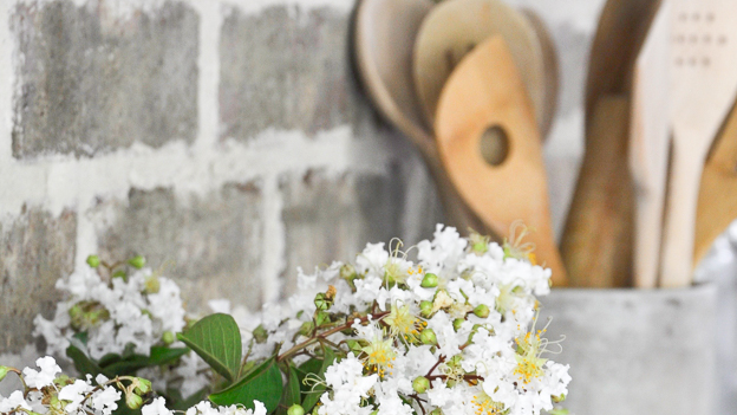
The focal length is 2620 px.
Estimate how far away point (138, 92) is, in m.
1.080
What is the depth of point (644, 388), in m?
1.221
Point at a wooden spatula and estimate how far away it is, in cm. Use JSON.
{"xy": [699, 91], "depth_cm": 120.3}
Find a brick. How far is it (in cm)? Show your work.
Position in the image: (104, 76)
Edge pixels: (15, 89), (196, 62)
Apparent span = sqrt((196 - 15)^2 + (89 - 62)^2) = 183 px
Real span ≈ 7.3 cm
Distance = focal length * real span / apparent span = 2620 * 7.3 / 183 = 104.5 cm
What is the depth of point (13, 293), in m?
1.009
